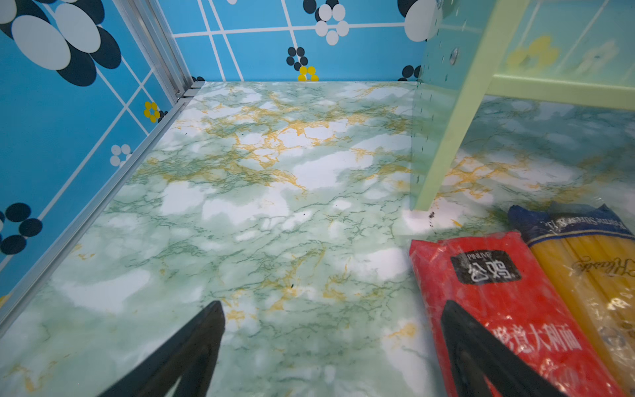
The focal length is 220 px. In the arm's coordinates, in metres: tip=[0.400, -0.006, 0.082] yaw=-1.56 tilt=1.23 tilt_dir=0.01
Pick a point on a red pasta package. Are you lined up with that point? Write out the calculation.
Red pasta package: at (550, 354)
Going straight down, the gripper lands at: (329, 347)
Offset right in the image ≈ 0.115 m
Offset up in the image ≈ -0.010 m
Image right, in the arm's axes = (cos(yaw), sin(yaw)) = (cos(-1.56), sin(-1.56)) = (0.011, -1.000)
Image up, in the arm's axes = (-sin(yaw), cos(yaw)) = (1.000, 0.011)
Move = offset right × image right + offset up × image up = 0.115 × (0.011, -1.000) + (-0.010) × (1.000, 0.011) = (-0.009, -0.115) m
Goal = tip + move = (0.400, -0.006) + (-0.009, -0.115) = (0.391, -0.121) m
Length of the move = √((-0.009)² + (-0.115)²) = 0.115 m
Lined up (within 0.02 m)? 0.115 ≥ 0.02, so no
